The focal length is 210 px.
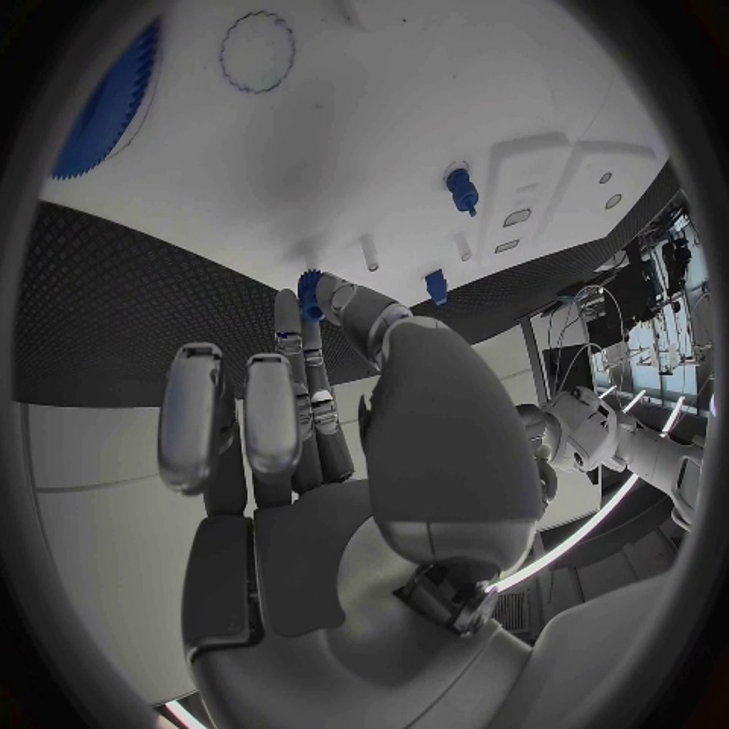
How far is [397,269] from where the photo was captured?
18.2 centimetres

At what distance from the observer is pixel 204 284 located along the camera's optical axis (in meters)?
0.131

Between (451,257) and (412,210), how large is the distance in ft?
0.268

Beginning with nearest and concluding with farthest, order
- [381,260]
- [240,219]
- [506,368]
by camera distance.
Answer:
[240,219] → [381,260] → [506,368]

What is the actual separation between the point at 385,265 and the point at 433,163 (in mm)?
88

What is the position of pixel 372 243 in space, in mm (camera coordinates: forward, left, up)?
(142, -11, 72)

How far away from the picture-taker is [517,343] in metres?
1.082

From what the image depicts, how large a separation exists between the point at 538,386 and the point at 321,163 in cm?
97.7

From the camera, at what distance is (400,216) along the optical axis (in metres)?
0.121

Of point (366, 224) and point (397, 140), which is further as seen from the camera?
point (366, 224)

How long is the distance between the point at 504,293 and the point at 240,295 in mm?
427

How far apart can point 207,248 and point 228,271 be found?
3.4cm

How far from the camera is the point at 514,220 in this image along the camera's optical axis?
123 mm

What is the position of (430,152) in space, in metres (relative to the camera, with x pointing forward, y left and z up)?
(0.079, -0.037, 0.086)

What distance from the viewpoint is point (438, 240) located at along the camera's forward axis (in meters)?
0.150

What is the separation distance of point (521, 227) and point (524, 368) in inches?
51.82

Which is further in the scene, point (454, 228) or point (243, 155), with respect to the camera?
point (454, 228)

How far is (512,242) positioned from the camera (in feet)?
0.497

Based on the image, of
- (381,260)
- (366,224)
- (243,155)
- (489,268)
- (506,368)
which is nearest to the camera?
(243,155)

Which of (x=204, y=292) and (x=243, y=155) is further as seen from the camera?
(x=204, y=292)

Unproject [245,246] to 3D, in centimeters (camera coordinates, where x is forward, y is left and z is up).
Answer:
(10.8, 7.0, 5.9)

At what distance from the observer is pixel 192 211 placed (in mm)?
72

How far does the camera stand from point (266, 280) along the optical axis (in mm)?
145
